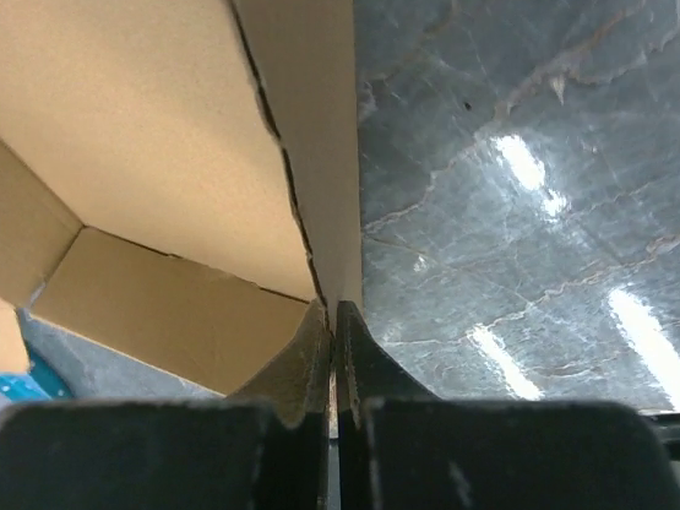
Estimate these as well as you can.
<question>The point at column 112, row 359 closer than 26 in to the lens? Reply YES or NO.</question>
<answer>YES</answer>
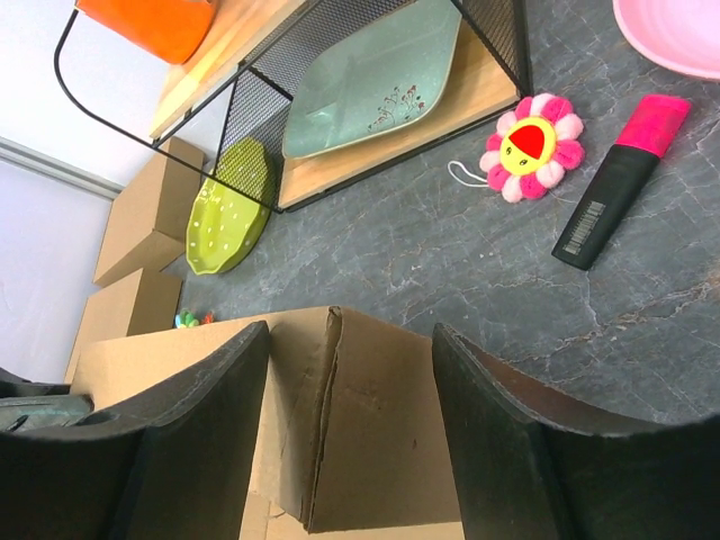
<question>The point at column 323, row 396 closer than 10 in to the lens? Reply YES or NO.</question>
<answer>YES</answer>
